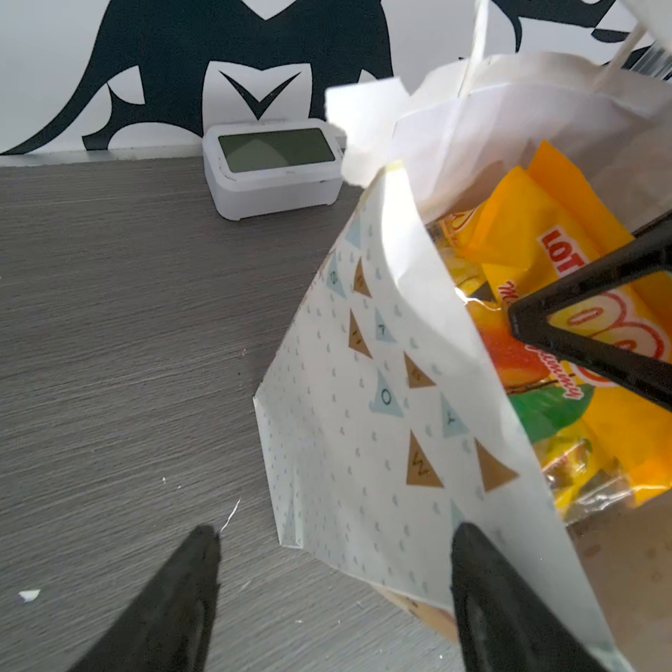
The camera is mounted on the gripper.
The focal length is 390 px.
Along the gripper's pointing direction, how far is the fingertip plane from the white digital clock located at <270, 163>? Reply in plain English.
The gripper's remaining advance to be level with the white digital clock located at <270, 163> is 337 mm.
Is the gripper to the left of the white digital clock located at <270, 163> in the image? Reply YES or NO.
NO
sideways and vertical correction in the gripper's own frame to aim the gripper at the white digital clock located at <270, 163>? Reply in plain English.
The alignment correction needed for the white digital clock located at <270, 163> in the end effector's frame is 53 mm to the left and 55 mm up.
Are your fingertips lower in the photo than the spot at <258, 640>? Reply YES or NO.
NO.
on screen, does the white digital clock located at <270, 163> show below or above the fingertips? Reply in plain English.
In the shot, the white digital clock located at <270, 163> is above the fingertips.
